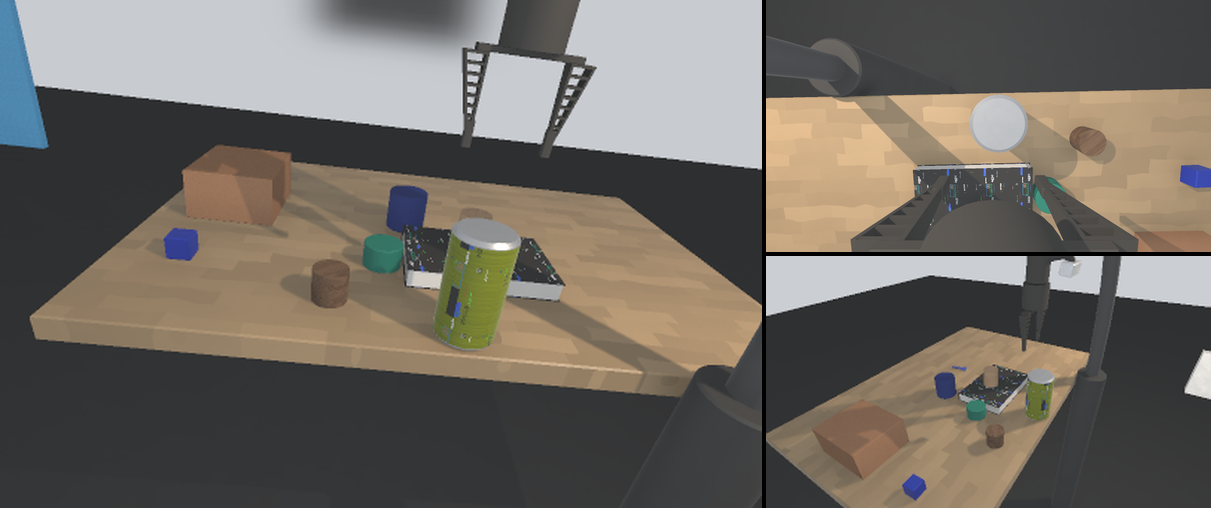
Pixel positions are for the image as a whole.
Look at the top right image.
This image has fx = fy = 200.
Along the gripper's own axes, the can at 998,123 is offset from the fingertips by 0.7 cm to the right, 3.8 cm up and 6.7 cm forward.
The cylinder at 1088,141 lies at roughly 31.5 cm from the camera.
In the left-right direction, the cylinder at 1088,141 is displaced from the claw by 14.7 cm to the right.
Measured against the claw, the book lies left.
Measured against the claw, the block at 1195,176 lies right.
The fingertips would draw even with the block at 1195,176 after a forward move of 16.7 cm.
The book lies ahead of the gripper tips, along the gripper axis, by 16.5 cm.
